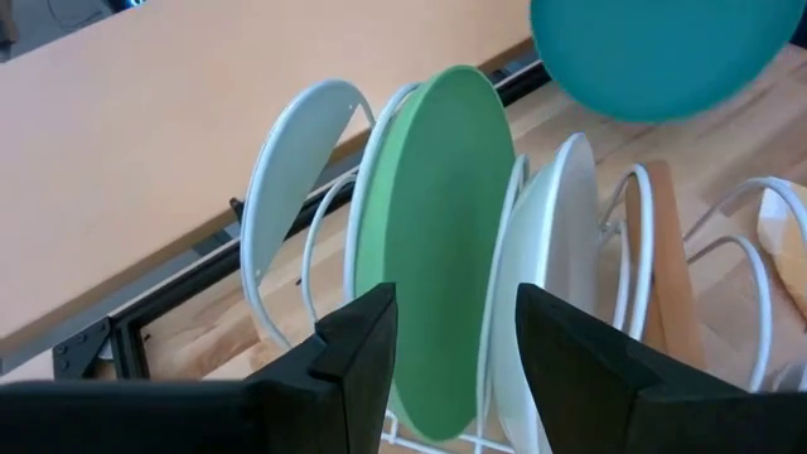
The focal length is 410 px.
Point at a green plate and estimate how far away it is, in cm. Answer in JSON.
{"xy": [438, 182], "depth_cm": 25.1}
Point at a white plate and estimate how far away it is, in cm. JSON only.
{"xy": [552, 233], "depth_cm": 19.1}
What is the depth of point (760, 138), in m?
0.44
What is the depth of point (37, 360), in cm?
44.3
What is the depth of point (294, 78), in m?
0.66
